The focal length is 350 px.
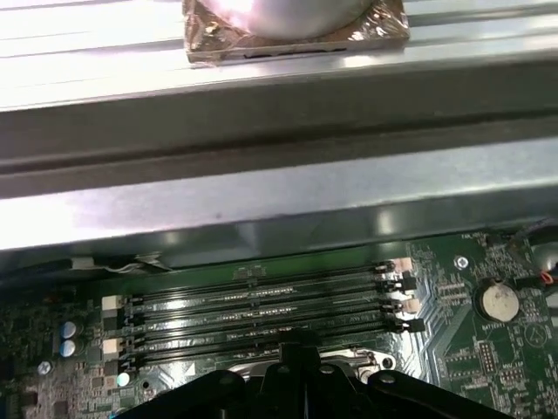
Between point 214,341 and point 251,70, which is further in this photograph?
point 251,70

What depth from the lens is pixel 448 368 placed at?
0.605 ft

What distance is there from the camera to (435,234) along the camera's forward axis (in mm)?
195

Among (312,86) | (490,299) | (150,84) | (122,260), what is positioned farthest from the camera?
(150,84)

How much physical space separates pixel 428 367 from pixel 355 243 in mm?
76

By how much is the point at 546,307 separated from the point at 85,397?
25.6 centimetres

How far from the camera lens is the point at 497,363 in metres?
0.19

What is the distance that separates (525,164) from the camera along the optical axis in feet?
0.16

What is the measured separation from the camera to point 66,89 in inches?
9.32

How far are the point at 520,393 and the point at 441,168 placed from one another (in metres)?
0.20

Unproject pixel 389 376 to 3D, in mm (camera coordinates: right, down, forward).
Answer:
(36, 54, 113)

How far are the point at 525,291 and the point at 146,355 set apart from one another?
0.21 metres

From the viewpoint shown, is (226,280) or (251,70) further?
(251,70)

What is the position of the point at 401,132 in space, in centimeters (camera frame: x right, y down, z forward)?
(1.7, -1.2, 4.9)

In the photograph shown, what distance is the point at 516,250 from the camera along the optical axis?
19.9 cm

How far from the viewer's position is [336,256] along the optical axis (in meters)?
0.19

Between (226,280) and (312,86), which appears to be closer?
(312,86)

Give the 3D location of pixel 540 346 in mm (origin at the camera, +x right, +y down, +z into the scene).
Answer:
(144, 73, 188)

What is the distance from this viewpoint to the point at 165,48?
250mm

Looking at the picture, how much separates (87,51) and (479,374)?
0.33 m

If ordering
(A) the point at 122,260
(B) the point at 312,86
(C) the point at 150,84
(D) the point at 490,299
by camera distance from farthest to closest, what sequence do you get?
(C) the point at 150,84 → (D) the point at 490,299 → (A) the point at 122,260 → (B) the point at 312,86

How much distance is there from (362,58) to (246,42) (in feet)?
0.28

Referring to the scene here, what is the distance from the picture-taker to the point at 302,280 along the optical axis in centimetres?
19.0
